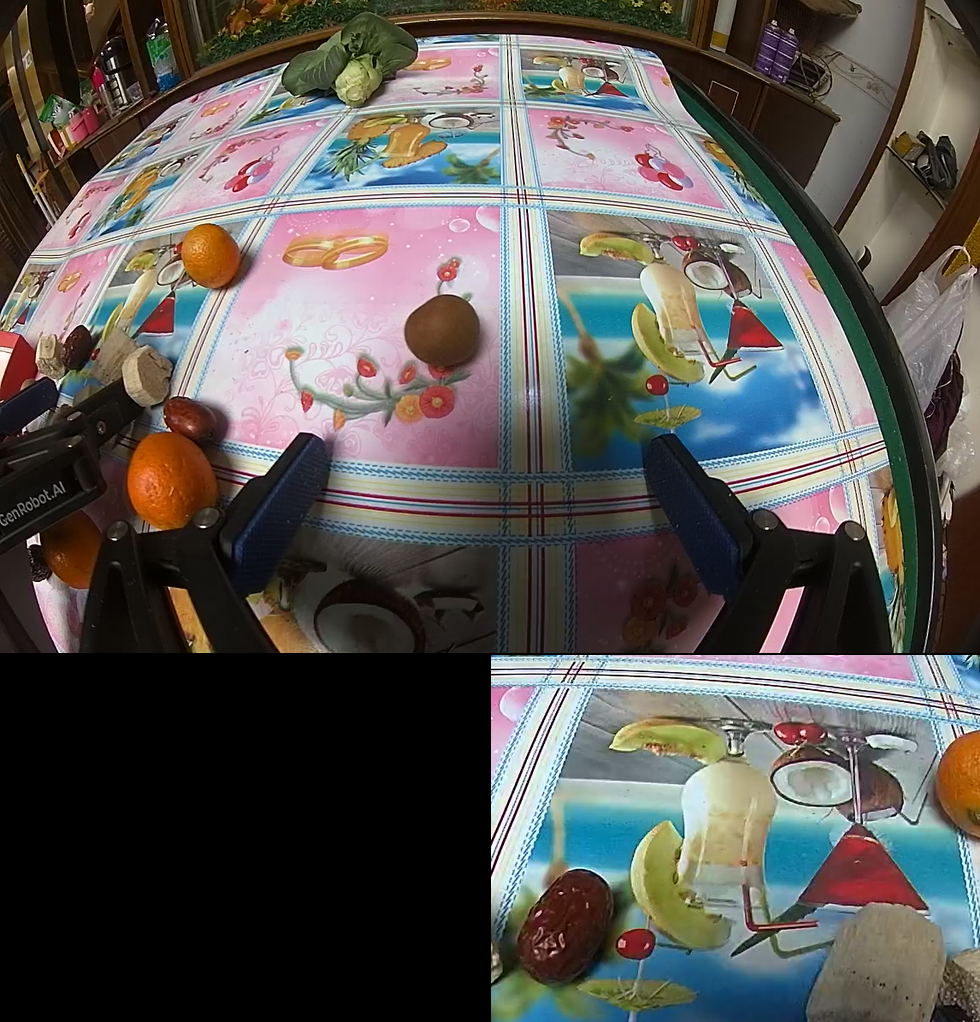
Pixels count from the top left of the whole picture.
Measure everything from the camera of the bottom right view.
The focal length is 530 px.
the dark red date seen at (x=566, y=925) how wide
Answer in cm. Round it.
2 centimeters
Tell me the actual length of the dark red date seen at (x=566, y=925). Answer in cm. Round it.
3 centimeters
